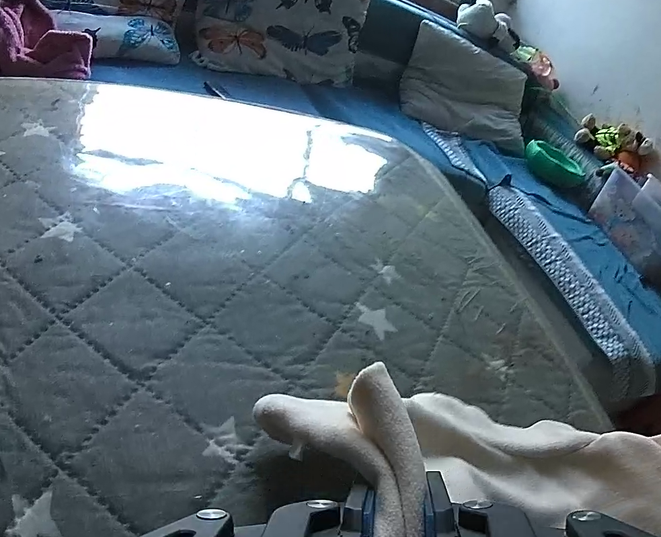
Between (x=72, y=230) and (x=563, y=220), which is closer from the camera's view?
(x=72, y=230)

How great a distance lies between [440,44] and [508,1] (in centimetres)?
121.8

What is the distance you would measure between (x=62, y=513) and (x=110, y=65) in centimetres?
137.3

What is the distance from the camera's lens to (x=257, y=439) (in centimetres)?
21.0

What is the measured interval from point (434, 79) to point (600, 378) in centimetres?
132.3

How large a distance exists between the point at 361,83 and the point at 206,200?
1729mm

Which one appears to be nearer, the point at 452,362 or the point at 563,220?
the point at 452,362

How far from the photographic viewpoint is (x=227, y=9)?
1.493 metres

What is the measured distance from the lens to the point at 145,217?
29.7 centimetres

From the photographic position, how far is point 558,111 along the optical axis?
6.969 ft

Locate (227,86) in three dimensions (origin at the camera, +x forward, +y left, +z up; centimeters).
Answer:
(141.2, 31.4, 55.0)

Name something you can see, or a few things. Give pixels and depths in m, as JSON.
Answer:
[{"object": "quilted table", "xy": [60, 265], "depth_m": 0.241}]

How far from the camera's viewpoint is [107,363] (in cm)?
20.9

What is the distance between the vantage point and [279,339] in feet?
0.864

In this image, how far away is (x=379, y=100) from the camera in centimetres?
183.9

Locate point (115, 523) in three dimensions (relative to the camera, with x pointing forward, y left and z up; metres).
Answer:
(0.157, 0.084, -0.089)

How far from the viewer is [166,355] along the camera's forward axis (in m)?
0.226
